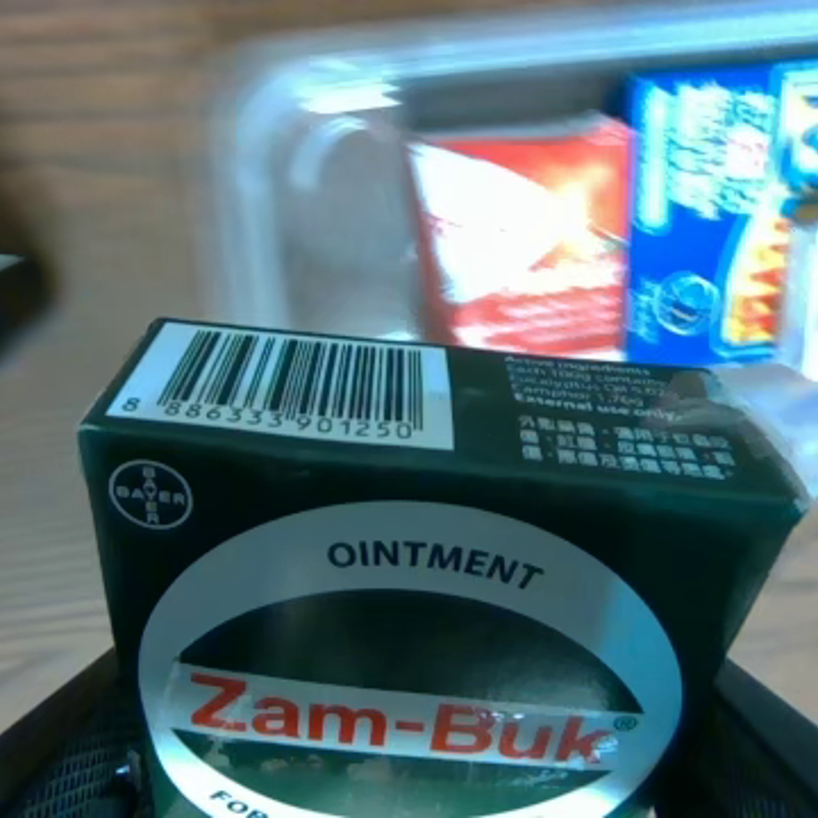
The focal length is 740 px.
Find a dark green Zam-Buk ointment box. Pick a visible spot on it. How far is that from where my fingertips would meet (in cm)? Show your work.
Where the fingertips would meet: at (379, 672), depth ≈ 9.5 cm
Dark green Zam-Buk ointment box: at (439, 541), depth ≈ 6.3 cm
Forward = object depth - fingertip depth = 6.3 - 9.5 = -3.2 cm
Right of the fingertips ≈ 0.5 cm
Down from the fingertips ≈ -2.3 cm
Distance = sqrt(forward^2 + right^2 + down^2) = sqrt((-3.2)^2 + 0.5^2 + (-2.3)^2) = 4.0 cm
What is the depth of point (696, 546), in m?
0.063
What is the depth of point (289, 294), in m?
0.280
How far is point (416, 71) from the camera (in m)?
0.256
